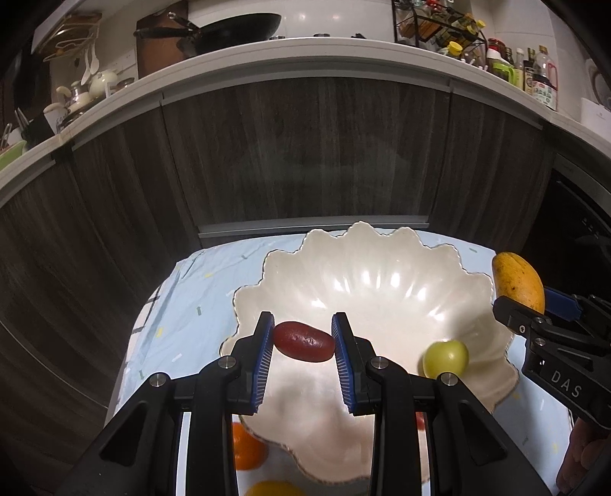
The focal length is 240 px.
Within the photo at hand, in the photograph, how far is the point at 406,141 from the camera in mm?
404

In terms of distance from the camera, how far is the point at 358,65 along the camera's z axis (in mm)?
307

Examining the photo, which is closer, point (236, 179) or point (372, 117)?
point (372, 117)

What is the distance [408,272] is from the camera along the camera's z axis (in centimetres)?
27.8

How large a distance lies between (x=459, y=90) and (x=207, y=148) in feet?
1.783

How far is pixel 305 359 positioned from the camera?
0.112 metres

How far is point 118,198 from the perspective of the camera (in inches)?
18.44

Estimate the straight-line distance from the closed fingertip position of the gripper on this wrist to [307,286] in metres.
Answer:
0.147

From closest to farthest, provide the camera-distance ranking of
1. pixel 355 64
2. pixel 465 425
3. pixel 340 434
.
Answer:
pixel 465 425 < pixel 340 434 < pixel 355 64

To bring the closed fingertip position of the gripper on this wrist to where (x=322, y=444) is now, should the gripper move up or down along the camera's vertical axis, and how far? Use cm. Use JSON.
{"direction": "down", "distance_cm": 11.8}

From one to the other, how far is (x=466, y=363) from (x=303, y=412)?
159 millimetres

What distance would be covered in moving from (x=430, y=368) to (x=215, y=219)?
520 millimetres

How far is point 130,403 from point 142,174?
1.849ft

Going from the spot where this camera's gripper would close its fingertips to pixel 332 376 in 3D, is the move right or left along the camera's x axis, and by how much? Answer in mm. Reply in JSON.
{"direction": "right", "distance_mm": 30}

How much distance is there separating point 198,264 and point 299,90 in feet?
1.158

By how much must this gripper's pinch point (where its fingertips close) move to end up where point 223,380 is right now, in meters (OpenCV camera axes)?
(-0.026, 0.005, -0.064)

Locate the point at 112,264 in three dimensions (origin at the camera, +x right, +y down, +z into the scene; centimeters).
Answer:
(-65.1, 1.5, 60.7)

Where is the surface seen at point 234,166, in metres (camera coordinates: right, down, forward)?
(-0.141, -0.193, 0.445)

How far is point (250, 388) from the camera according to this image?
0.220ft

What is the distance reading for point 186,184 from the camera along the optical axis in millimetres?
464

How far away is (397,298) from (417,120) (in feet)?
1.179

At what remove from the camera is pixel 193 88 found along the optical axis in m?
0.325

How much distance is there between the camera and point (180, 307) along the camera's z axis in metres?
0.286

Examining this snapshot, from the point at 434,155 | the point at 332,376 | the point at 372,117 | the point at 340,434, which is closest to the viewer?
the point at 340,434

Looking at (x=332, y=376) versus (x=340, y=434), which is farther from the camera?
(x=332, y=376)

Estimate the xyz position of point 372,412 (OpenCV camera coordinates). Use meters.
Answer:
(0.023, 0.050, 0.063)
